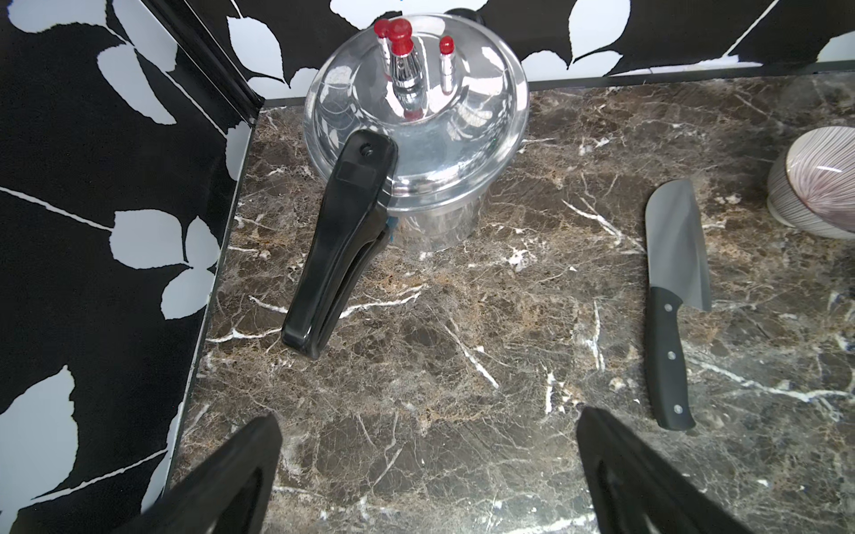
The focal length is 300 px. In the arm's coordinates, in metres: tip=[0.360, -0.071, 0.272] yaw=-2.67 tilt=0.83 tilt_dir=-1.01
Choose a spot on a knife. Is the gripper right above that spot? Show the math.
Knife: pixel (678, 268)
Where the gripper would land: (446, 394)
Offset right in the image ≈ 0.271 m
Offset up in the image ≈ 0.126 m
Image right, in the arm's axes = (cos(yaw), sin(yaw)) = (cos(-2.67), sin(-2.67)) = (-0.891, -0.454)
Image up, in the arm's axes = (-sin(yaw), cos(yaw)) = (0.454, -0.891)
Move = offset right × image right + offset up × image up = 0.271 × (-0.891, -0.454) + 0.126 × (0.454, -0.891) = (-0.184, -0.235) m
New position = tip + move = (0.360, -0.071) + (-0.184, -0.235) = (0.176, -0.306) m
Distance to move = √((-0.184)² + (-0.235)²) = 0.298 m
Lined up (within 0.02 m)? 0.298 ≥ 0.02, so no
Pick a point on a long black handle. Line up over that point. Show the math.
Long black handle: pixel (663, 358)
Where the gripper would land: (446, 394)
Offset right in the image ≈ 0.223 m
Offset up in the image ≈ 0.031 m
Image right, in the arm's axes = (cos(yaw), sin(yaw)) = (cos(-2.67), sin(-2.67)) = (-0.891, -0.454)
Image up, in the arm's axes = (-sin(yaw), cos(yaw)) = (0.454, -0.891)
Move = offset right × image right + offset up × image up = 0.223 × (-0.891, -0.454) + 0.031 × (0.454, -0.891) = (-0.185, -0.129) m
New position = tip + move = (0.360, -0.071) + (-0.185, -0.129) = (0.175, -0.200) m
Distance to move = √((-0.185)² + (-0.129)²) = 0.226 m
Already lined up (within 0.02 m)? 0.226 ≥ 0.02, so no
